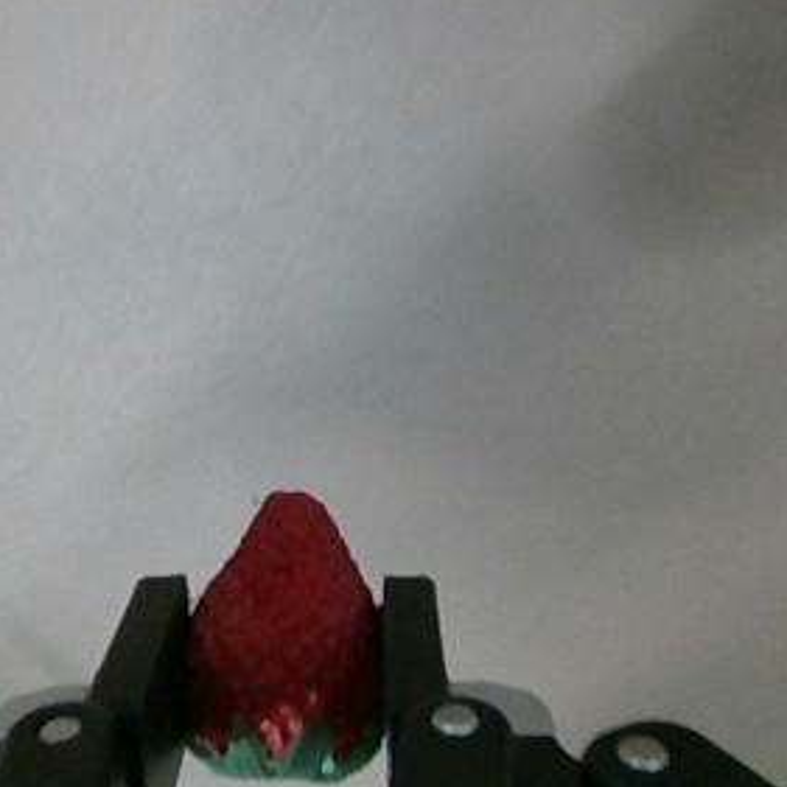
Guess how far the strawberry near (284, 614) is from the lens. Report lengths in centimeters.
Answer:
14.2 cm
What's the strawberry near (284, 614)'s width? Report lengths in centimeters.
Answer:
2.6 cm
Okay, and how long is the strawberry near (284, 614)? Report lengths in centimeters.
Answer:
3.9 cm
